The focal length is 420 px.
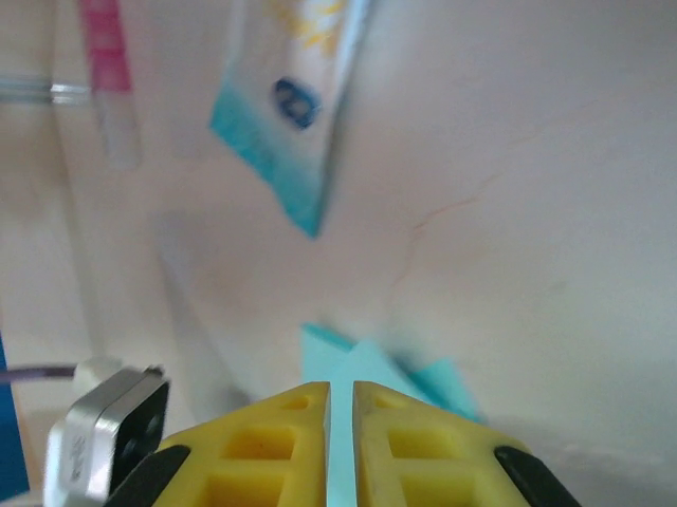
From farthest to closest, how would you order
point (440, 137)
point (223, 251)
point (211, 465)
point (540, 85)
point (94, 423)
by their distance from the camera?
point (223, 251)
point (94, 423)
point (440, 137)
point (540, 85)
point (211, 465)

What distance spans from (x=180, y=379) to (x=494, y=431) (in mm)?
328

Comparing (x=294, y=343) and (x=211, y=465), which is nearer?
(x=211, y=465)

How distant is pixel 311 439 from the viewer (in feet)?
0.217

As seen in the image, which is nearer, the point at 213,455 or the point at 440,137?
the point at 213,455

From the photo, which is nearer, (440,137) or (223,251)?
(440,137)

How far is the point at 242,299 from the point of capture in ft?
0.736

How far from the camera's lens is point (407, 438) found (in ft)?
0.236

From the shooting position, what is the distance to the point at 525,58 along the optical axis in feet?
0.296

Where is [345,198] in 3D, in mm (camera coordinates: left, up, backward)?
(-3, 19, -144)

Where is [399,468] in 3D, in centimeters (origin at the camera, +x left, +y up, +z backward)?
(-0.9, -3.1, -5.9)

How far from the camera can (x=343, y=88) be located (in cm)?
13.0

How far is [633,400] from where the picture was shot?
0.084 metres

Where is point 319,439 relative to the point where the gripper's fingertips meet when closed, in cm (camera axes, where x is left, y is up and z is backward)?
(0.4, 0.3, 2.7)

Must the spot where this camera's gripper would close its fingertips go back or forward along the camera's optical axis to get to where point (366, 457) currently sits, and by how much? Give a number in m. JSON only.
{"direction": "back", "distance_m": 0.031}

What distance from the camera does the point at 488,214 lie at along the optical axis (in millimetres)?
103

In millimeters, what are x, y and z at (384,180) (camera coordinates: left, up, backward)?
(-15, 23, -129)

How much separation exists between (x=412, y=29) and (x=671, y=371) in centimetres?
9.9

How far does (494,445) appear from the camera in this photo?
64mm

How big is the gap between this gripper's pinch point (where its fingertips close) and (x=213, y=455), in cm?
3.8

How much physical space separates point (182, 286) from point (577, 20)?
0.925 feet

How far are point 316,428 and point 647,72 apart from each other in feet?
0.282

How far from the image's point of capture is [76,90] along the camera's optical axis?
1.735 feet

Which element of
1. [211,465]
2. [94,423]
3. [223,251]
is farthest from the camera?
[223,251]

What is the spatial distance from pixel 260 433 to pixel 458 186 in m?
0.076

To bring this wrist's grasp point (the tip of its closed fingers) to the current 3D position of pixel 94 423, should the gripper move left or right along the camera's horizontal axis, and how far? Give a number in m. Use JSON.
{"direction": "left", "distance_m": 0.101}
